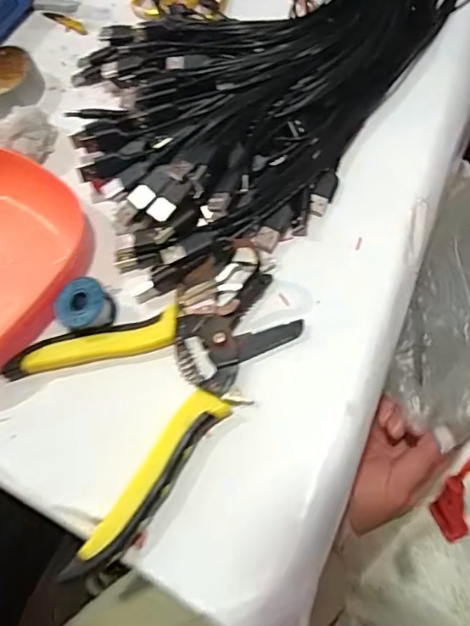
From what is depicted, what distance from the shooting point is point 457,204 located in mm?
429

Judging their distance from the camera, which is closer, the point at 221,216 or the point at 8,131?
the point at 221,216

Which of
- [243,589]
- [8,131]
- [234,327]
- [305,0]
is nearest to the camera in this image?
[243,589]

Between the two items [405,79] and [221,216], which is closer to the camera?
[221,216]

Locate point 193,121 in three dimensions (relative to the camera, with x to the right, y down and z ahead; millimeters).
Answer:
(-29, -136, 349)

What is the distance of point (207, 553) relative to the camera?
308 millimetres

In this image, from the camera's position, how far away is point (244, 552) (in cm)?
30.6

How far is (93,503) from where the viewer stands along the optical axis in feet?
1.03

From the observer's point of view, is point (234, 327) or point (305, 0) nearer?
point (234, 327)

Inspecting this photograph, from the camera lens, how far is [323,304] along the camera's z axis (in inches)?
13.14

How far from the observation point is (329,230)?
0.35 metres

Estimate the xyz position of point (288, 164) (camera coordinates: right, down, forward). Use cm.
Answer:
(3.7, -10.5, 35.0)

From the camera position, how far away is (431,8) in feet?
1.24

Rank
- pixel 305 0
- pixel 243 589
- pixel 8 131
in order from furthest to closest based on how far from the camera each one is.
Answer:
pixel 305 0 → pixel 8 131 → pixel 243 589

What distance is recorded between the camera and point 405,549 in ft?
2.44

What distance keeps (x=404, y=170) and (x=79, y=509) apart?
27.4 centimetres

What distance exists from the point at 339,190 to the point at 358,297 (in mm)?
76

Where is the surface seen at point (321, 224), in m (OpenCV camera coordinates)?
(0.059, -0.063, 0.351)

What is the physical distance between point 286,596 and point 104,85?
1.183 feet

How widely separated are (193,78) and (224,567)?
28.9 cm

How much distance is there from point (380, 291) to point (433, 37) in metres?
0.22

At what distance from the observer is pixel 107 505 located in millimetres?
313

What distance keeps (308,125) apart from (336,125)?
0.069 feet
